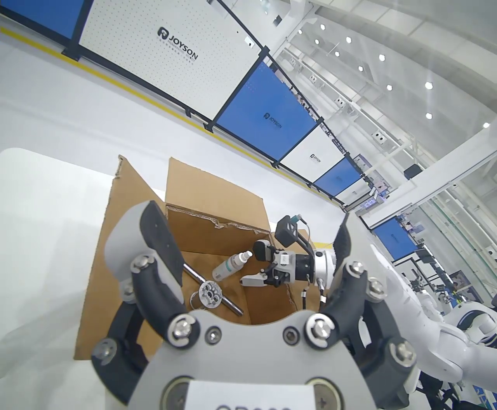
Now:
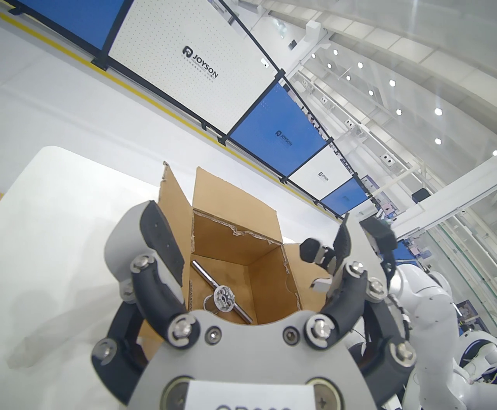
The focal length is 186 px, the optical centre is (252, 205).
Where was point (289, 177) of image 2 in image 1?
[281, 161]
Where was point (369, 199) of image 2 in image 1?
[361, 178]
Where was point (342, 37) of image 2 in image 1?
[329, 10]
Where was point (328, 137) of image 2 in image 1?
[318, 117]
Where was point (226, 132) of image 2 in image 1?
[212, 118]
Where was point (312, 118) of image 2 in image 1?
[301, 98]
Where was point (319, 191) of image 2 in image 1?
[312, 173]
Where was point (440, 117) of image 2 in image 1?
[430, 91]
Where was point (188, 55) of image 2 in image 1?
[163, 37]
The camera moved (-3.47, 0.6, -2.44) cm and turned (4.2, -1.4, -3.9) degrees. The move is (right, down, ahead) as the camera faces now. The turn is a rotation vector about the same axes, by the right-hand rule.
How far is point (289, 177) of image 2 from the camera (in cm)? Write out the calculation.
Match in image 1: (281, 161)
Lens distortion: small
Corrected for the turn = (281, 161) rotated by (-4.2, 1.4, 3.9) degrees = (288, 177)
Parallax in x = 288 - 289 = -1 px, too small to triangulate
Estimated depth ~ 356.6 cm
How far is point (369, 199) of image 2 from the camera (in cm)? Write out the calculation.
Match in image 1: (361, 178)
Lens distortion: small
Corrected for the turn = (361, 178) rotated by (-4.2, 1.4, 3.9) degrees = (368, 199)
Parallax in x = 368 - 369 = -1 px, too small to triangulate
Estimated depth ~ 453.3 cm
